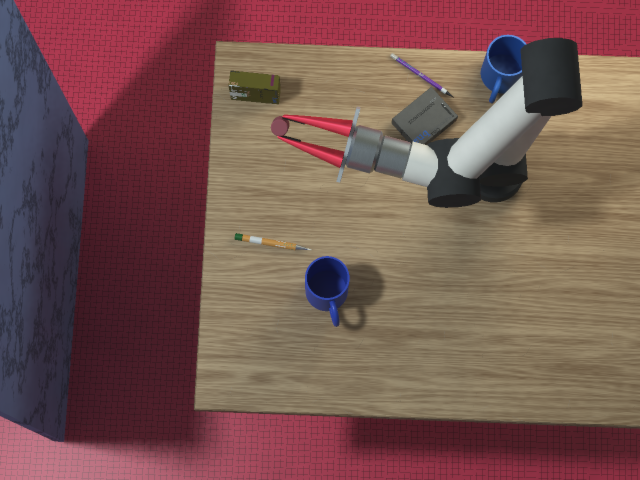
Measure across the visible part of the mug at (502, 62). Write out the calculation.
Actual size ≈ 9.8 cm
Endpoints: (499, 92), (505, 35)
Size in the image = √((505 - 499)² + (92 - 35)²) = 57 px
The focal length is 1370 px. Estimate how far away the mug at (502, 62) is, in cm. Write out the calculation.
Depth = focal length × actual size / size in the image = 1370 × 9.8 / 57 = 235.5 cm
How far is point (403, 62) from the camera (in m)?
2.374
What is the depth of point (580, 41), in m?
3.092
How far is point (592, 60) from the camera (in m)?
2.384
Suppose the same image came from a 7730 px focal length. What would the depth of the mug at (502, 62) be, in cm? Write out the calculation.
Depth = focal length × actual size / size in the image = 7730 × 9.8 / 57 = 1329.0 cm
